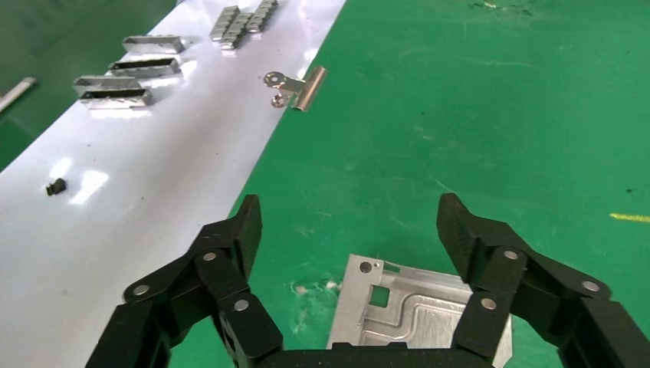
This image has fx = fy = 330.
the spot at (490, 346) observed depth	77 mm
nearer item, the spot at (615, 122) vs the spot at (130, 244)	The spot at (615, 122)
the spot at (274, 309) depth from viewpoint	236 mm
the spot at (463, 130) camera range	319 mm
depth of the spot at (546, 15)	427 mm
